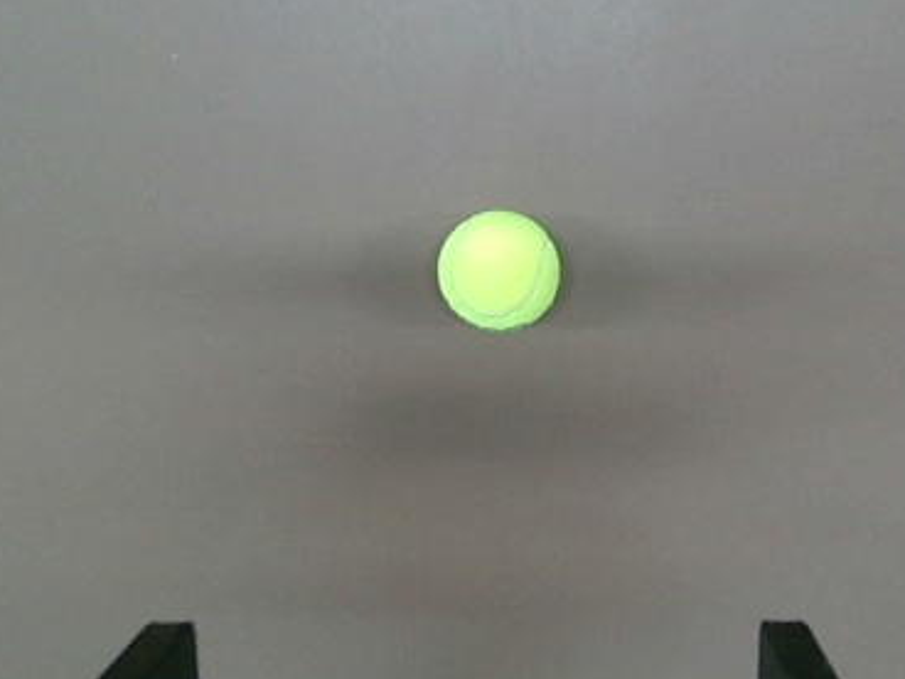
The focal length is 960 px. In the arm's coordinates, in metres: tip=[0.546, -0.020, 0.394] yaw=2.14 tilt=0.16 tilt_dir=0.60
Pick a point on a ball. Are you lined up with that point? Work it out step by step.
Ball: at (497, 269)
Where the gripper would land: (516, 247)
Gap right in the image ≈ -0.009 m
Gap up in the image ≈ -0.011 m
Image right, in the arm's axes = (cos(yaw), sin(yaw)) = (cos(2.14), sin(2.14)) = (-0.539, 0.842)
Image up, in the arm's axes = (-sin(yaw), cos(yaw)) = (-0.842, -0.539)
Move = gap right × image right + gap up × image up = -0.009 × (-0.539, 0.842) + (-0.011) × (-0.842, -0.539) = (0.014, -0.002) m
New position = tip + move = (0.546, -0.020) + (0.014, -0.002) = (0.560, -0.022) m
Length of the move = √(0.014² + (-0.002)²) = 0.014 m
Lined up (within 0.02 m)? 0.014 < 0.02, so yes
